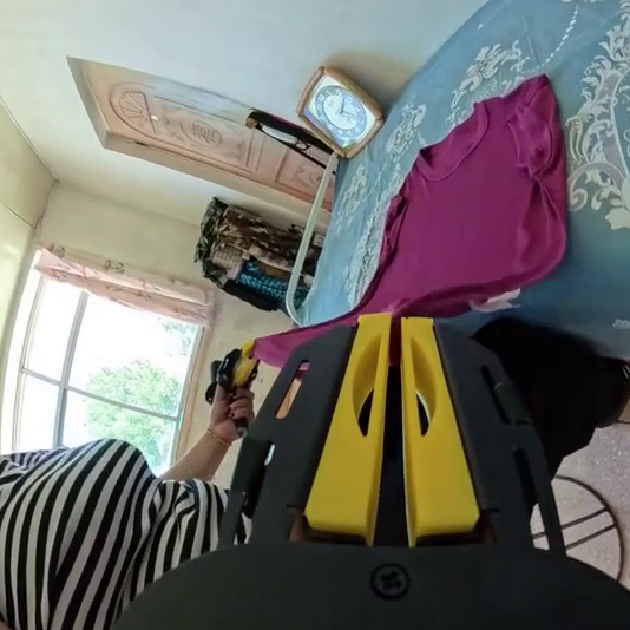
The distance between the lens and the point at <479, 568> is 40 millimeters.
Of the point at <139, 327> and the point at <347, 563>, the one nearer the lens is the point at <347, 563>.
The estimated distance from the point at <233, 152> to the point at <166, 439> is 2935 millimeters.
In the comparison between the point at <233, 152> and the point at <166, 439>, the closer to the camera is the point at <233, 152>.
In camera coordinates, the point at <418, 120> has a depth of 905 millimeters.
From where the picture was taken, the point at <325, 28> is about 990 millimeters away.
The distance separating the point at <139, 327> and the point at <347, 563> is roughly 3774 millimeters.
